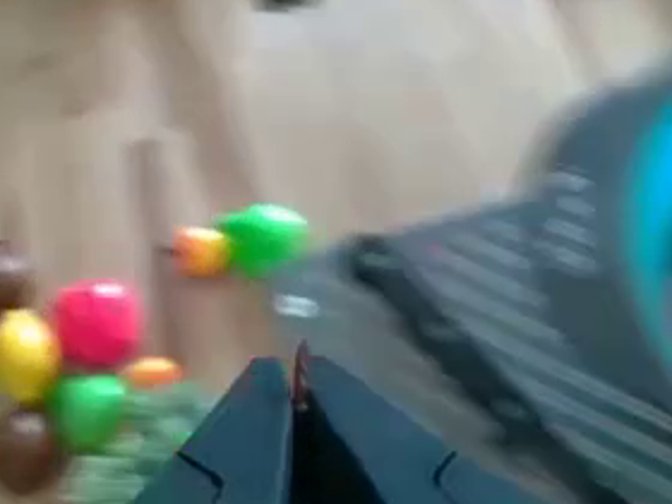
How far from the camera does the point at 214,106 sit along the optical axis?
1.833ft

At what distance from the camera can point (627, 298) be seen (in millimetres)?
240

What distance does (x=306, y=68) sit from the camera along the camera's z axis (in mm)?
564

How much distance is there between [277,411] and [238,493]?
0.063 feet

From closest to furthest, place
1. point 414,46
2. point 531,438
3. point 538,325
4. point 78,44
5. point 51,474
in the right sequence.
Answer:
point 531,438 → point 538,325 → point 51,474 → point 414,46 → point 78,44

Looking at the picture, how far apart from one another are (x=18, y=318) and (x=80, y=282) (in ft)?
0.174

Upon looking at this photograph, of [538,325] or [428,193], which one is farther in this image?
[428,193]

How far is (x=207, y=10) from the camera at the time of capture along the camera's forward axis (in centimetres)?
59.7

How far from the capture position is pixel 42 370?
456mm

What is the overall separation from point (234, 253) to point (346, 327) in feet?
0.594

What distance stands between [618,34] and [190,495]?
544mm

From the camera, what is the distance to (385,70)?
55.4 cm

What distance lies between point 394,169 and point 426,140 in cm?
2.9

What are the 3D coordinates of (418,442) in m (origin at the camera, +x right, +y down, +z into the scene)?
(0.008, 0.019, 0.079)

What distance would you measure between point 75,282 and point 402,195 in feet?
0.736

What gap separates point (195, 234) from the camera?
489 mm

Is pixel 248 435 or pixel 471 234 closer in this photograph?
pixel 248 435

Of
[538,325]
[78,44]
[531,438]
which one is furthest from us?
[78,44]

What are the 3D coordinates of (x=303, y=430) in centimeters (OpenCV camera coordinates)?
(-0.4, 2.0, 8.8)

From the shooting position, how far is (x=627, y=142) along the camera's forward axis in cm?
26.3

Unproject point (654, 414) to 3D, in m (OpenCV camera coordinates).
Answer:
(0.116, 0.060, 0.307)

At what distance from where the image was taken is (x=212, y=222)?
518 mm
